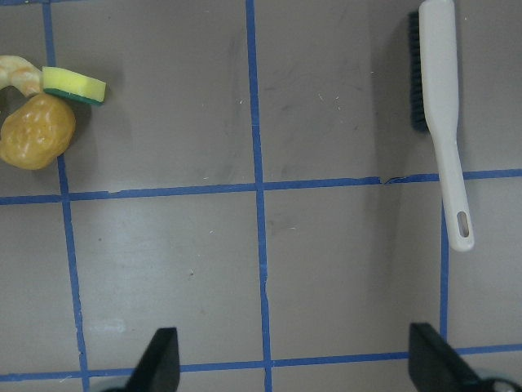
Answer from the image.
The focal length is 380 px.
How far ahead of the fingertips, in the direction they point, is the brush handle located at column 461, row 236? 0.243 m
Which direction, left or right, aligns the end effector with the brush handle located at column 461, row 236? Right
